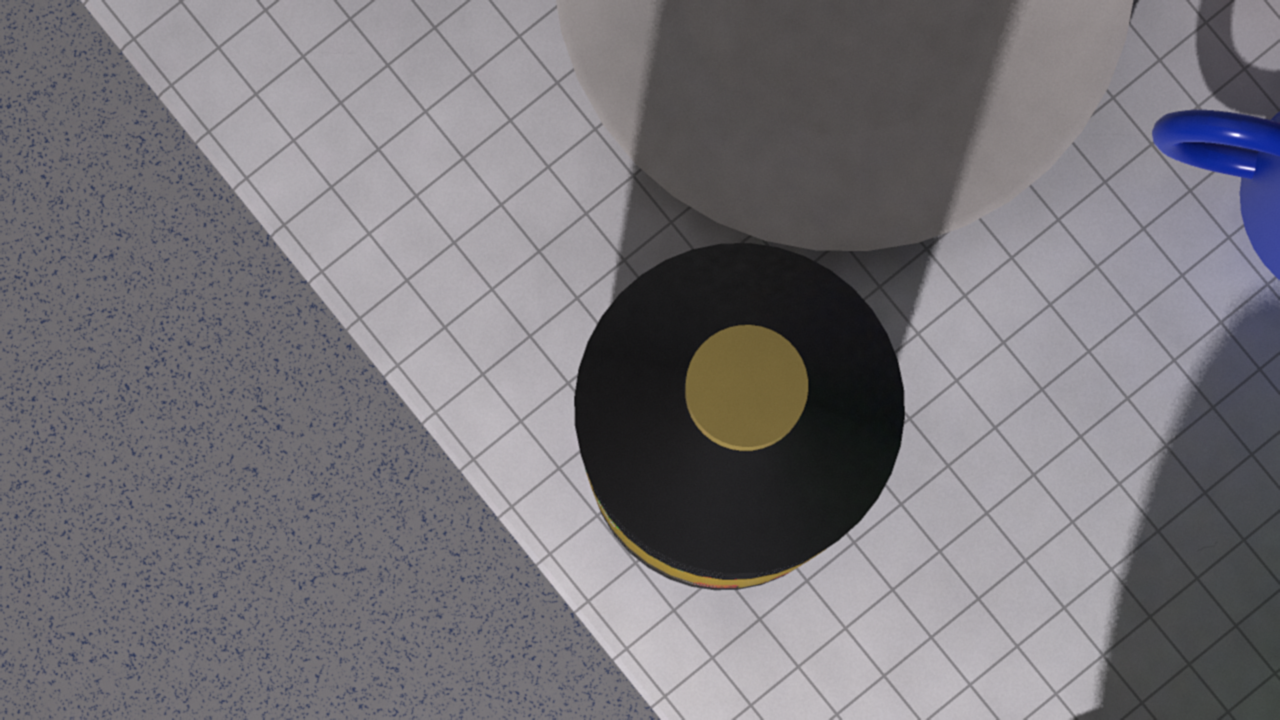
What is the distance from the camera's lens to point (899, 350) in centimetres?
125.5

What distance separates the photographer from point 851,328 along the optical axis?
1005 mm

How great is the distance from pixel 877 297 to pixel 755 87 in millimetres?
79

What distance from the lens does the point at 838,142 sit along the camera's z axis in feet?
4.117

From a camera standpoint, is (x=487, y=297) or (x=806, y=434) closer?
(x=806, y=434)

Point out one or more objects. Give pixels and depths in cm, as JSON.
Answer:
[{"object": "bottle", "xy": [737, 414], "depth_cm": 94.2}]

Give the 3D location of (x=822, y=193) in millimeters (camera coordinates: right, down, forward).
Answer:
(59, -54, 1245)

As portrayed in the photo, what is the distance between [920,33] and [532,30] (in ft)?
0.417

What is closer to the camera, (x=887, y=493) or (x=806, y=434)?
(x=806, y=434)

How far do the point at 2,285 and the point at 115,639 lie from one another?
0.691 ft

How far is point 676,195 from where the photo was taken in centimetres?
123.6

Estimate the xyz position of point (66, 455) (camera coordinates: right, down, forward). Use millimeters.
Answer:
(-324, 54, 2172)

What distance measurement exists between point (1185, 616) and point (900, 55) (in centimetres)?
20.5

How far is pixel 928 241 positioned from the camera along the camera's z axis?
1.258 meters

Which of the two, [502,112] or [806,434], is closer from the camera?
[806,434]

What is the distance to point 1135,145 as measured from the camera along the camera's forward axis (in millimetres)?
1260

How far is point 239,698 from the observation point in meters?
2.160

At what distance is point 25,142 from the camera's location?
2186mm
